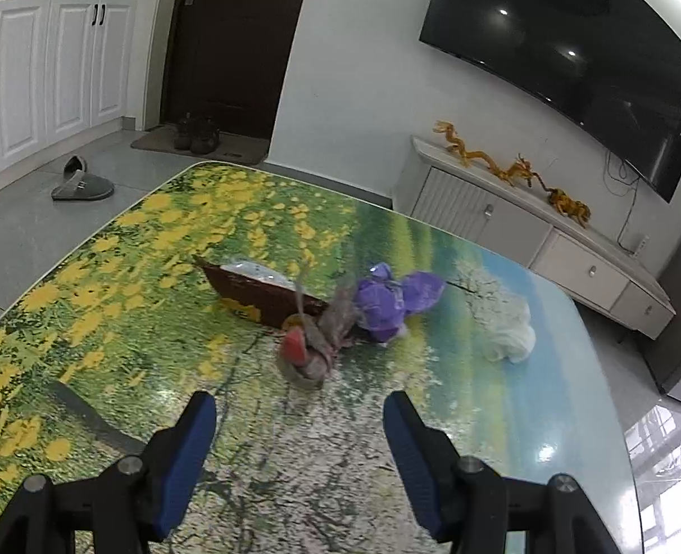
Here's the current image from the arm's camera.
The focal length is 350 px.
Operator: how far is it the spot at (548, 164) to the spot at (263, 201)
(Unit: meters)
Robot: I get 1.491 m.
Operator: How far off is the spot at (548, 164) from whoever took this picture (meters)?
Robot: The depth is 1.338 m.
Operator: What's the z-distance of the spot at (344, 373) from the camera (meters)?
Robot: Estimated at 0.228 m.
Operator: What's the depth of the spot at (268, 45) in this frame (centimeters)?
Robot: The camera is 170.9 cm from the spot at (268, 45).
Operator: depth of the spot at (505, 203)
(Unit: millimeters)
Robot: About 1206 mm from the camera.
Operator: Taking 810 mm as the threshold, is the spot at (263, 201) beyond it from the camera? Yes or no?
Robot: No
